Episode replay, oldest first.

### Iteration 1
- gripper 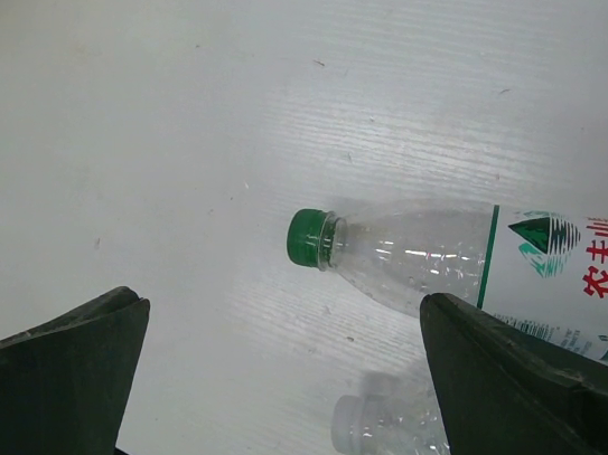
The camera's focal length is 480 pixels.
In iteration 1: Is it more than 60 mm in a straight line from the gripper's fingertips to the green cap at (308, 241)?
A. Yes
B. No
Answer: A.

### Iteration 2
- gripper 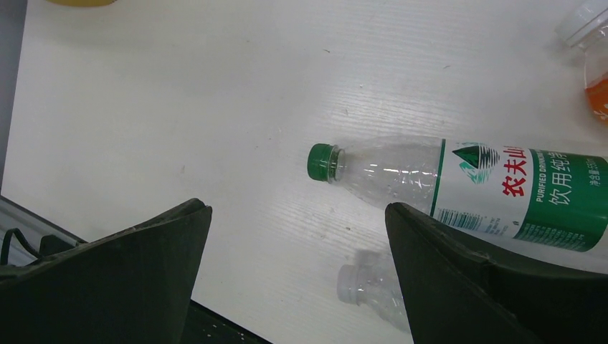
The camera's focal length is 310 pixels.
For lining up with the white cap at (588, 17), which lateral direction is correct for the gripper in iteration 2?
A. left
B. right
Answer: B.
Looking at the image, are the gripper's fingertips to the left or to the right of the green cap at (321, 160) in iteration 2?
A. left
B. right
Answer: A.
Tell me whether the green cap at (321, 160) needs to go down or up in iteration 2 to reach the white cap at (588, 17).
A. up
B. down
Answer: A.
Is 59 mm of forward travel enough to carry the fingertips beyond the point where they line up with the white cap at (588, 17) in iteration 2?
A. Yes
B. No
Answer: B.
